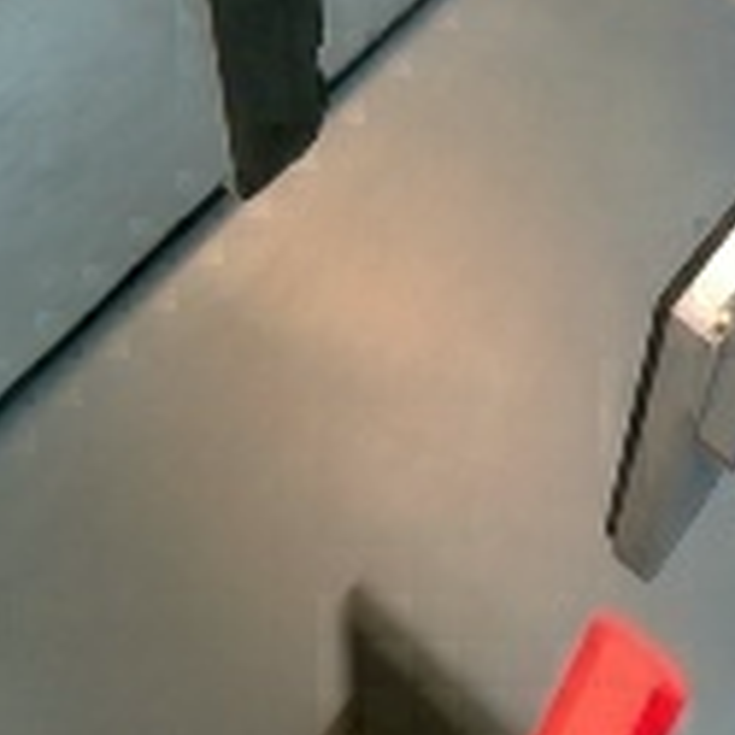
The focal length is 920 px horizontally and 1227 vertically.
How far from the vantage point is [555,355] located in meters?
0.329

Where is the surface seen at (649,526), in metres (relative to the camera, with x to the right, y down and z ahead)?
(0.039, 0.016, 0.123)

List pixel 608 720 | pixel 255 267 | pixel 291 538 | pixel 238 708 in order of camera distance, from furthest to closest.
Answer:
pixel 255 267 > pixel 291 538 > pixel 238 708 > pixel 608 720

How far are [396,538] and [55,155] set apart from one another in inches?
6.25

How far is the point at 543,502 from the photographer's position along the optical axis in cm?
29.8

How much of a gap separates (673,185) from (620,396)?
0.089 metres

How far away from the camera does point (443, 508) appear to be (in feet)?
0.976

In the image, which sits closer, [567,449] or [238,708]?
[238,708]

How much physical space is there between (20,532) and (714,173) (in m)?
0.283

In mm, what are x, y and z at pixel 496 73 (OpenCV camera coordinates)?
(57, -95, 409)

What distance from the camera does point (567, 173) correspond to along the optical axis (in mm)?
377

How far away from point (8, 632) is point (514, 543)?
0.517 ft

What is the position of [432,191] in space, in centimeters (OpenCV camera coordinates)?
(2.6, -5.2, 37.2)

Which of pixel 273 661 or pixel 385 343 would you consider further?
pixel 385 343

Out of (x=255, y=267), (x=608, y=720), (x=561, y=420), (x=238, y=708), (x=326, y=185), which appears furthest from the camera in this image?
(x=326, y=185)

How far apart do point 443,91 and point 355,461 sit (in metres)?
0.152

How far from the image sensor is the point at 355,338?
33.4 centimetres

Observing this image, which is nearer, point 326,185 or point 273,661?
point 273,661

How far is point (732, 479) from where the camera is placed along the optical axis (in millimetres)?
302

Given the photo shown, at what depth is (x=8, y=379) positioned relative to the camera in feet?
1.038

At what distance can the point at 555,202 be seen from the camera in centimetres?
36.9

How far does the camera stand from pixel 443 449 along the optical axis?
12.17 inches

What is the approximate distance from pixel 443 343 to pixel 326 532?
7.3 centimetres
